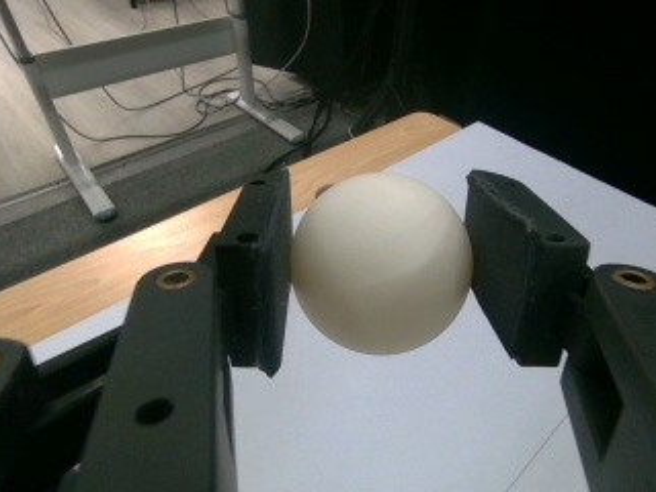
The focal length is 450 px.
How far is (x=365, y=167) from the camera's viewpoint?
0.577 m

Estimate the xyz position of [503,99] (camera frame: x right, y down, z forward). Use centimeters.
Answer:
(55.9, -46.7, 138.5)

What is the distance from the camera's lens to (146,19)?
3.057 meters

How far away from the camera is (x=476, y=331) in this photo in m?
0.361

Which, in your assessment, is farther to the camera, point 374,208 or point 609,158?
point 609,158

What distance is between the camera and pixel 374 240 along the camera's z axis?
10.0 cm

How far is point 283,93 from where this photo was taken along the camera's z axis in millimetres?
2251

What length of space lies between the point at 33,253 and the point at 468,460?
1.514 m

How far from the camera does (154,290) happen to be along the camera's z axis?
75 millimetres

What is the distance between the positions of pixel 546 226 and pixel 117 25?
3488 millimetres

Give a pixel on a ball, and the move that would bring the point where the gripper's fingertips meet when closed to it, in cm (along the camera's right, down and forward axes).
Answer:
(382, 265), offset (0.2, 0.9, -0.8)

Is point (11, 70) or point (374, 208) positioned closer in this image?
point (374, 208)

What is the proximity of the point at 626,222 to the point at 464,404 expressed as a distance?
12.13 inches

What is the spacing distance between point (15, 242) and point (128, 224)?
33.5 cm

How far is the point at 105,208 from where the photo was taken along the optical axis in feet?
4.954

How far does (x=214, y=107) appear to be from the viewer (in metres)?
2.147

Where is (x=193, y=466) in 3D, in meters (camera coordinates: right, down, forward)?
(-0.014, 0.023, 0.047)
